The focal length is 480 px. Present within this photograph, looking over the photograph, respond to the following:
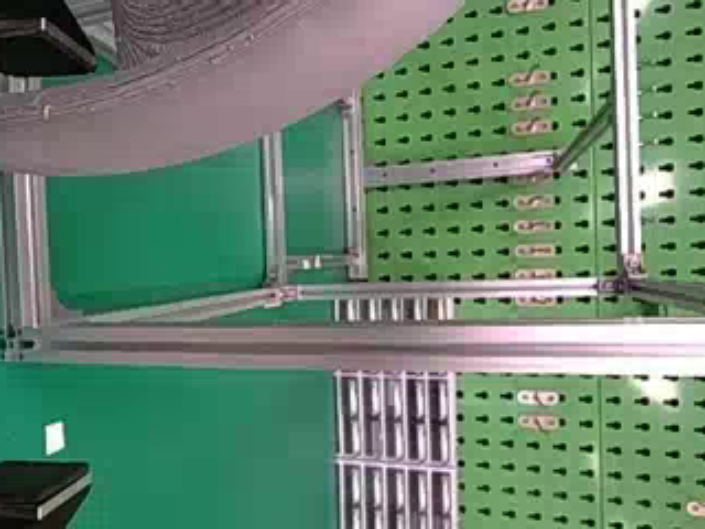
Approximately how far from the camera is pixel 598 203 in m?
0.96

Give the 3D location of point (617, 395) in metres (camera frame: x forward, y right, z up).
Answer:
(0.954, 0.526, -0.261)

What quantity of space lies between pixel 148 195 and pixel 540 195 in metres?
0.81

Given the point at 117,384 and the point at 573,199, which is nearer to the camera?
the point at 117,384

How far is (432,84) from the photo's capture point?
40.44 inches

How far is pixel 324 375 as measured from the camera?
0.88m

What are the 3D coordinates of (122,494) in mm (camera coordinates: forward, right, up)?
(356, -178, -178)

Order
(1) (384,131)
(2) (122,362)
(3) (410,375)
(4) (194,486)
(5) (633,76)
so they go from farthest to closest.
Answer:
(1) (384,131) → (3) (410,375) → (5) (633,76) → (4) (194,486) → (2) (122,362)

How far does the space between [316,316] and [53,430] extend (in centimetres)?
54.9

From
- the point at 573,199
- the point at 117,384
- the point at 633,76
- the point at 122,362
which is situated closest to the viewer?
the point at 122,362

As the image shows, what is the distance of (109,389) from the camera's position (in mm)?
347

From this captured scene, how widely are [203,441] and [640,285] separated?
463 mm

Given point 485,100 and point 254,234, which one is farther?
point 485,100

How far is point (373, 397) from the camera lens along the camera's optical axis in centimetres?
90.6

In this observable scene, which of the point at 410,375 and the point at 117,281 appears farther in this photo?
the point at 410,375

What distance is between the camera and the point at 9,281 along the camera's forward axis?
262 millimetres

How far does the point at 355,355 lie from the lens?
208 mm

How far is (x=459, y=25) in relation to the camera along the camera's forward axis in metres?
1.01

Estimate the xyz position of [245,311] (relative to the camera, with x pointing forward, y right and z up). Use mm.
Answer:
(589, -133, -59)

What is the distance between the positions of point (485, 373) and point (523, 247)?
0.903 ft

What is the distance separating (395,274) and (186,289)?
2.146 ft

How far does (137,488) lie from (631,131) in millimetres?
598

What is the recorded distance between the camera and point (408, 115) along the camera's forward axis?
104.2 cm
